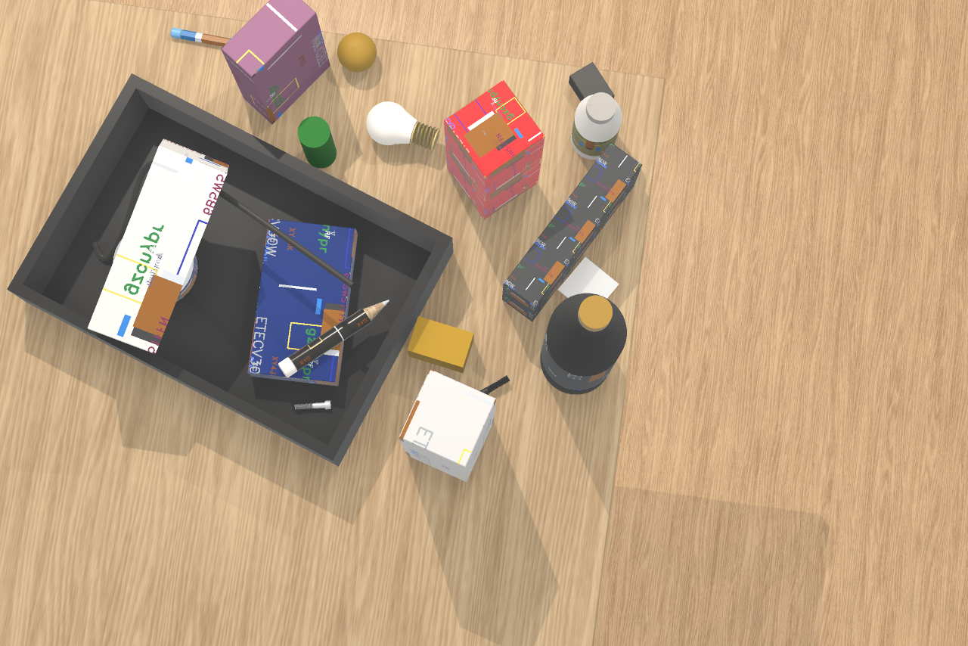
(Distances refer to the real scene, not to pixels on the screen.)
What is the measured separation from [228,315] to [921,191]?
1341mm

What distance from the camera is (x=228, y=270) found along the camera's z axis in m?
1.807

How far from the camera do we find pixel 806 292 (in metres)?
2.671

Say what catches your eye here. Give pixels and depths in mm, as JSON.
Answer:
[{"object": "box", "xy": [571, 231], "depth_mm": 1722}, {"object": "ball", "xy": [357, 52], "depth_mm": 1807}]

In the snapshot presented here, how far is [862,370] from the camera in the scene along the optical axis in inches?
104.39

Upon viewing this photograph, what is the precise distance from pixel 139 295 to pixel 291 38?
11.65 inches

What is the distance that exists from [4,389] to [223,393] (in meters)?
0.256

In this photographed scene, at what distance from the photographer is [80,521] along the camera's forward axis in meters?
1.766

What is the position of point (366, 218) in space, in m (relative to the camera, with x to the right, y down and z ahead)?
(-0.127, -0.112, 1.814)

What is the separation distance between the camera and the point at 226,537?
176.4 centimetres

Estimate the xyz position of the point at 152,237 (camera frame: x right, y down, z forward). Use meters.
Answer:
(-0.325, -0.084, 1.651)

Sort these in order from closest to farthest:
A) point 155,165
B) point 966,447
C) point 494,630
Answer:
point 155,165, point 494,630, point 966,447

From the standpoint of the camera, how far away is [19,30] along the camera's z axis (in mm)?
1852

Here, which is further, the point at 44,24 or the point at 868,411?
the point at 868,411

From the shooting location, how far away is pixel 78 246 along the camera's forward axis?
1810 mm

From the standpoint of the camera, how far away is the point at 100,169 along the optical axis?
178.4 cm

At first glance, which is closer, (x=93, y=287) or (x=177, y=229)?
(x=177, y=229)

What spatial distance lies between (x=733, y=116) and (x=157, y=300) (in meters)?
1.316
